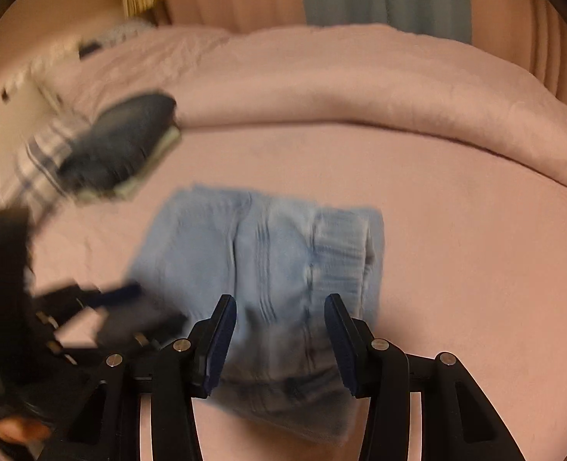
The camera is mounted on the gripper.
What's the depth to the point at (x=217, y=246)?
Approximately 186 millimetres.

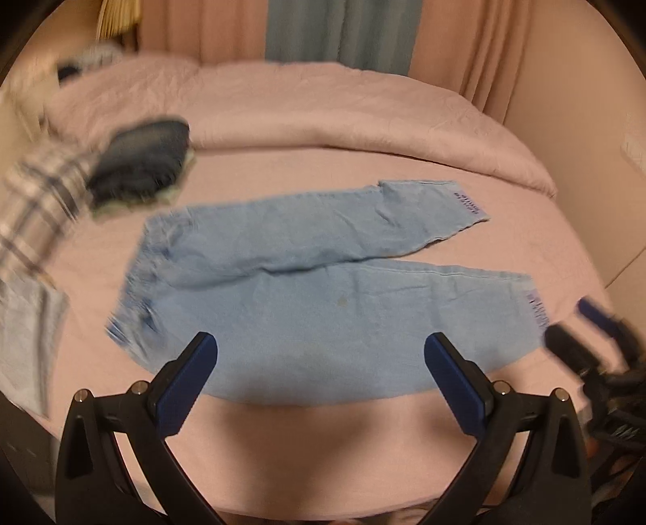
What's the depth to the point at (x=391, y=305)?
Approximately 307 millimetres.

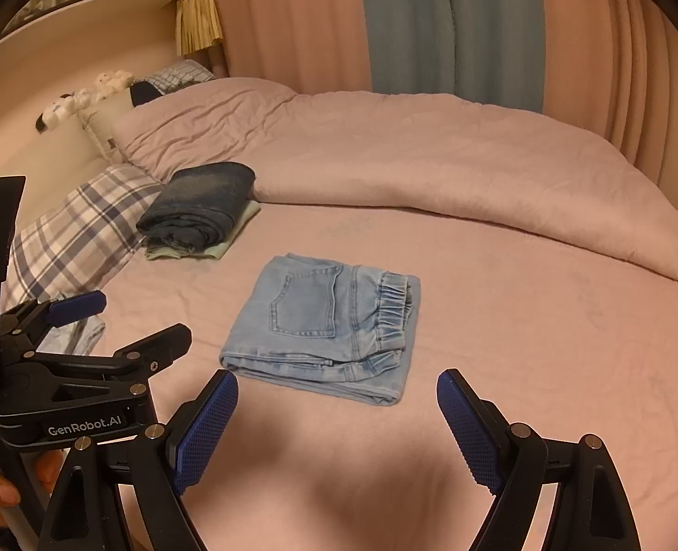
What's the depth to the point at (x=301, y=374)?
Approximately 296 millimetres.

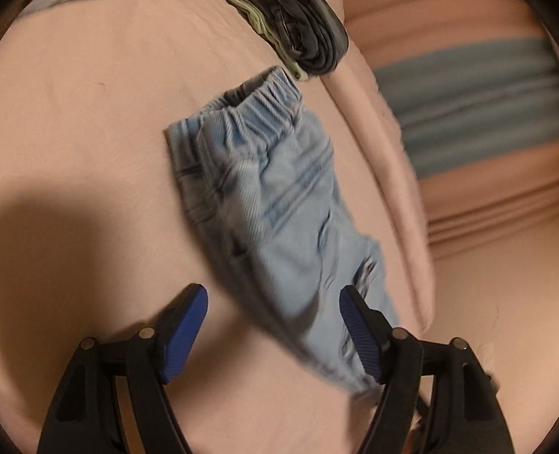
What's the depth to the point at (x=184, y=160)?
Approximately 122 millimetres.

